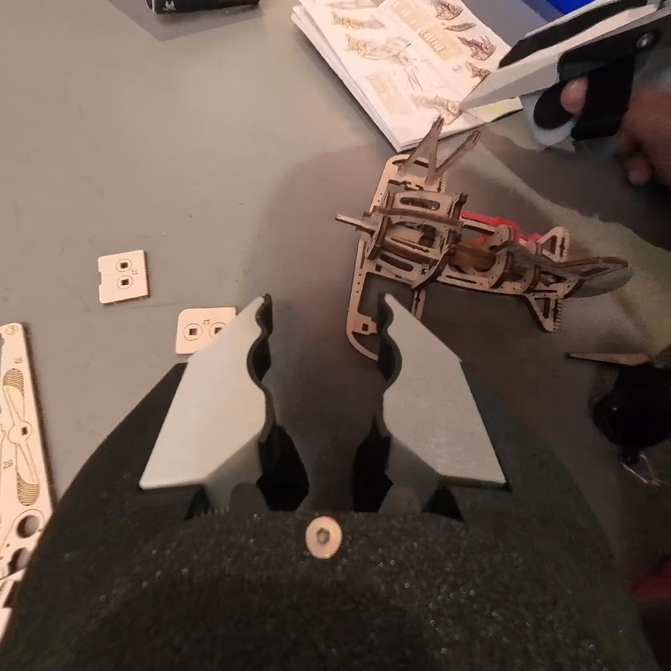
> Say the depth of the punched plywood sheet @ x=6, y=435.
5.2 inches.
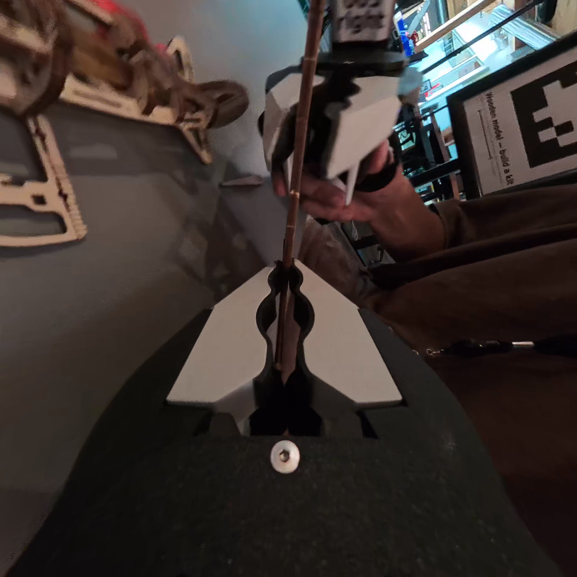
> Say the depth of the spot at x=315, y=452.
2.0 inches.
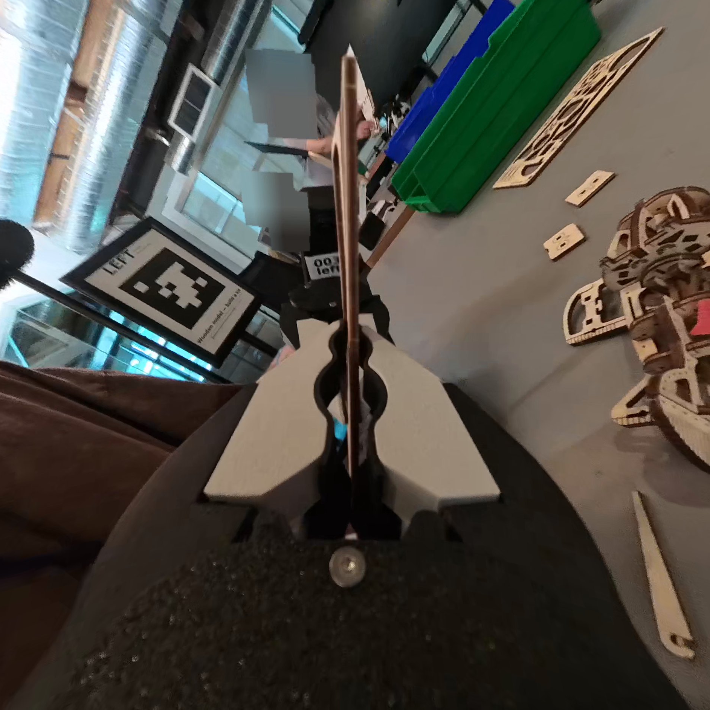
> Say the depth of the flat cut-out sheet @ x=579, y=109.
13.6 inches.
